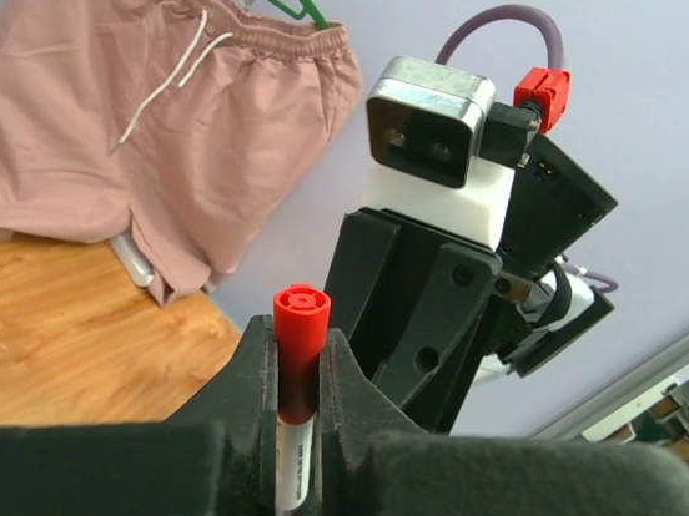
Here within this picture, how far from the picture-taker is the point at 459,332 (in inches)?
7.71

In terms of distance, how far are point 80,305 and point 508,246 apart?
54.7 centimetres

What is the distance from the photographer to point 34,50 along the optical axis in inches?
23.37

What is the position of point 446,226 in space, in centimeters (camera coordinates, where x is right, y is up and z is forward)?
(3.9, 1.2, 21.5)

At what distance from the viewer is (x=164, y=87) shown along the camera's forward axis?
679 mm

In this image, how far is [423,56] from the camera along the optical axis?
2.553 feet

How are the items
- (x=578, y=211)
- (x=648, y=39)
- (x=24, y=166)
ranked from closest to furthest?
(x=578, y=211), (x=24, y=166), (x=648, y=39)

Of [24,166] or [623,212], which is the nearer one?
[24,166]

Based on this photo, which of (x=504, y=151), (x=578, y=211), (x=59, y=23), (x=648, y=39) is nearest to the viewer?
(x=504, y=151)

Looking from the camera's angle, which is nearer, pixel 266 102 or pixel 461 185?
pixel 461 185

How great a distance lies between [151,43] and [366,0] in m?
0.32

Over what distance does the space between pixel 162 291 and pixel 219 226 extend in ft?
0.41

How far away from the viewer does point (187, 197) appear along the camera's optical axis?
2.487ft

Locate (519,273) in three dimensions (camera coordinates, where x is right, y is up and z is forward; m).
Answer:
(0.088, -0.008, 0.280)

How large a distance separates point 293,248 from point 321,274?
0.205 ft

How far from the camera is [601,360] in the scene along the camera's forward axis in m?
0.77

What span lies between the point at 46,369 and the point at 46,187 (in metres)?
0.25

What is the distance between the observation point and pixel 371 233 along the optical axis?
8.21 inches

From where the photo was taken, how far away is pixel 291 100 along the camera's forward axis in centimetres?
72.2

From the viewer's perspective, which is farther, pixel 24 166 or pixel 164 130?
pixel 164 130

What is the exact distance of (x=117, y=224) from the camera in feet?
2.38

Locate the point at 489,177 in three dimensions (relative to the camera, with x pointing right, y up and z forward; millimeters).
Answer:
(54, 30, 208)

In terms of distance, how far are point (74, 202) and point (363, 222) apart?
0.60 m
